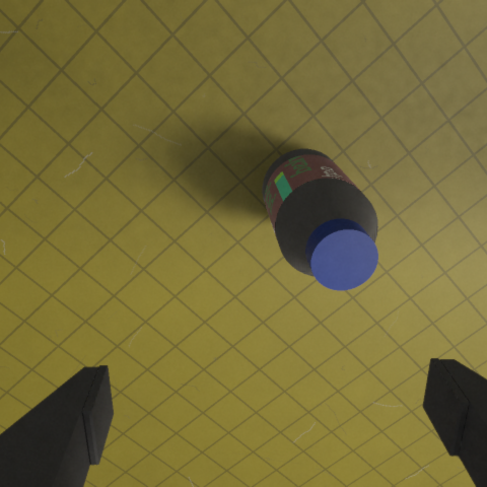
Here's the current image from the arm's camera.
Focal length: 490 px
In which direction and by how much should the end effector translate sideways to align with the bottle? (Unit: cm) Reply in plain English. Laterally, the bottle lies away from the gripper tips by 3.4 centimeters right.
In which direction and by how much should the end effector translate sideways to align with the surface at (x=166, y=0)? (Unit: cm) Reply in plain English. Laterally, the surface at (x=166, y=0) lies away from the gripper tips by 4.0 centimeters left.
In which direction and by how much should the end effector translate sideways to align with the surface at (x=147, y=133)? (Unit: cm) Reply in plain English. Laterally, the surface at (x=147, y=133) lies away from the gripper tips by 5.5 centimeters left.
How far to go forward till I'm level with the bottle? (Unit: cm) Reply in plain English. The along-axis distance from the fingertips to the bottle works out to 11.2 centimeters.
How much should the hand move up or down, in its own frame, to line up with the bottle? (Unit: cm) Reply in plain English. In the tool frame, the up-or-down offset from the tool line to the bottle is 0.4 centimeters up.
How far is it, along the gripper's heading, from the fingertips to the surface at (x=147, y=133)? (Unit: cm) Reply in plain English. To be level with the surface at (x=147, y=133), the gripper must still advance 19.8 centimeters.
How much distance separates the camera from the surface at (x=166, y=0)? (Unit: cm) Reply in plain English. From the viewpoint of this photo, the surface at (x=166, y=0) is 26.6 centimeters away.
